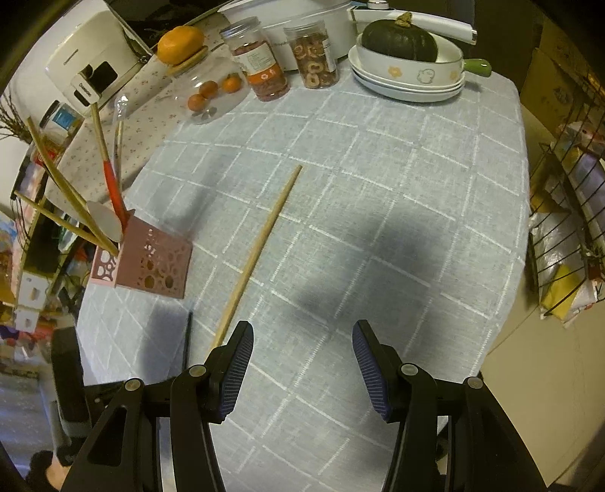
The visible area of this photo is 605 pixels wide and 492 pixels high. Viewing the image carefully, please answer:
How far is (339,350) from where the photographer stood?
192mm

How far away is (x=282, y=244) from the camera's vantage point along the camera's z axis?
23.2 cm

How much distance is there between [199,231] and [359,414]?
268 millimetres

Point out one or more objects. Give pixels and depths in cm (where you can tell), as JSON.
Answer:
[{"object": "black chopstick", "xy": [186, 337], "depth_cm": 23.7}, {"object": "wire rack", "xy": [567, 212]}, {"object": "green squash", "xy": [404, 53]}, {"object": "wooden chopstick", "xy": [258, 249], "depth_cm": 23.7}, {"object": "basket", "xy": [151, 261], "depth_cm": 20.3}, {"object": "white appliance", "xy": [90, 64]}]

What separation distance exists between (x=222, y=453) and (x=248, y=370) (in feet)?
0.393

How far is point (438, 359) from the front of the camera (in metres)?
0.165

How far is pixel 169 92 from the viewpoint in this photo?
41.5 centimetres

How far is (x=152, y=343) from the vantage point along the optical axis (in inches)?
9.87

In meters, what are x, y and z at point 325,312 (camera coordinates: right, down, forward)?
(0.019, 0.041, 0.204)

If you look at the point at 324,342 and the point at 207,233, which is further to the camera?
the point at 207,233

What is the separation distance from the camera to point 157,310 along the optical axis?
260mm

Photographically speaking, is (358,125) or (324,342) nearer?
(324,342)

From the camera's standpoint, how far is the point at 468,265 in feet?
0.579

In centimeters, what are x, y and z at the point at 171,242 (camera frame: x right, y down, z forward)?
(-14.9, -2.7, 23.2)

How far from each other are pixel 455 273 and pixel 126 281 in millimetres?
304

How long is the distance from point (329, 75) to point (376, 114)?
110 mm

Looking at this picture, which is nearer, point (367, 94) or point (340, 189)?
point (340, 189)

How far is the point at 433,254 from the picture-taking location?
0.620 ft
